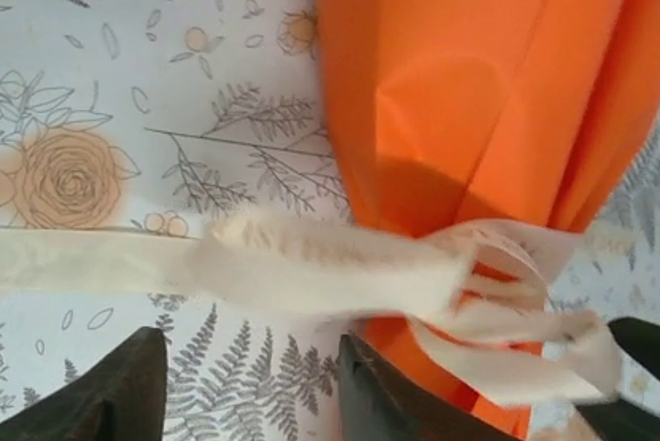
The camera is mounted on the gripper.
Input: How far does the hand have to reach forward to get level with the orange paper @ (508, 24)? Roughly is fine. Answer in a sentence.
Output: Ignoring sideways offset, the orange paper is ahead of the fingertips along the tool axis by 5in.
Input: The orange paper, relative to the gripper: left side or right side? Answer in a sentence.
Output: In this image, the orange paper sits on the gripper's right.
